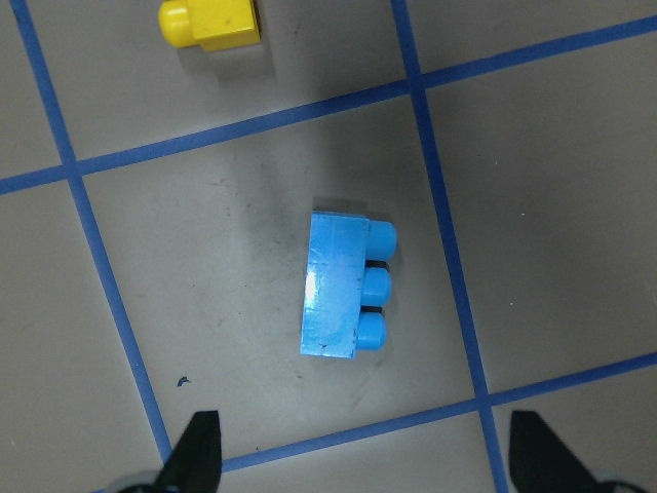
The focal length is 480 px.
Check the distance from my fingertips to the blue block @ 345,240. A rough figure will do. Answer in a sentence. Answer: The blue block @ 345,240 lies roughly 16 cm from the fingertips.
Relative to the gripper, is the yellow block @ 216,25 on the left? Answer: Yes.
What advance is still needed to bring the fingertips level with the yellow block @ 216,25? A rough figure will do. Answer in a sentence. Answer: Along the gripper's pointing direction, the yellow block @ 216,25 lies ahead of the fingertips by 14 cm.
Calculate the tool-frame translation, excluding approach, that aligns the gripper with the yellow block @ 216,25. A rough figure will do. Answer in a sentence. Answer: The alignment correction needed for the yellow block @ 216,25 in the tool frame is 8 cm left and 17 cm up.
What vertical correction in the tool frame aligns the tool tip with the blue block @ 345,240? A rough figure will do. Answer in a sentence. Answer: The up/down move of the end effector in its own frame that lines it up with the blue block @ 345,240 is 5 cm up.
